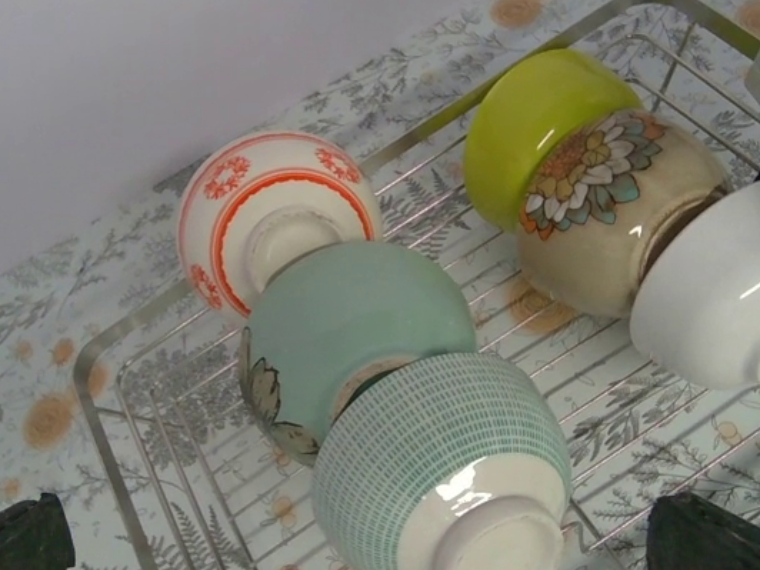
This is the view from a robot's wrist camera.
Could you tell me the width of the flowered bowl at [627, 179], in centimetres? 7.4 centimetres
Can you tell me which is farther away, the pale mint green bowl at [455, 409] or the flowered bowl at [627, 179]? the flowered bowl
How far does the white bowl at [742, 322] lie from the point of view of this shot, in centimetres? 26.8 centimetres
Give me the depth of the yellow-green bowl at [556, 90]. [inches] 13.0 inches
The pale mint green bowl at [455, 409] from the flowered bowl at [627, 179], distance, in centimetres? 15.2 centimetres
